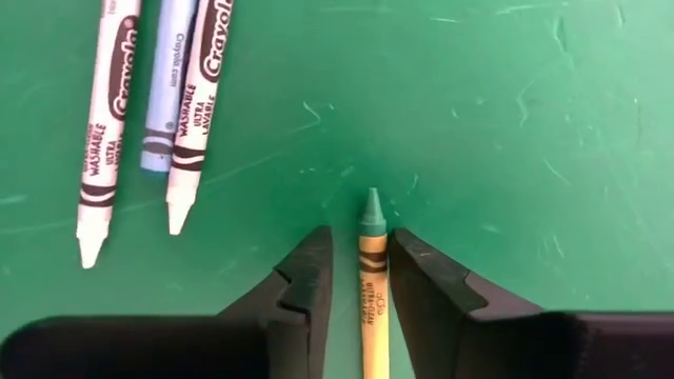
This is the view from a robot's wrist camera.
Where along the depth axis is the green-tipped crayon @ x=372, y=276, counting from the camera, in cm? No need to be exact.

roughly 10 cm

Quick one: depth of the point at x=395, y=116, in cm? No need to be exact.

roughly 10 cm

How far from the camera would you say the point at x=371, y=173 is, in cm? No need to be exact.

roughly 10 cm

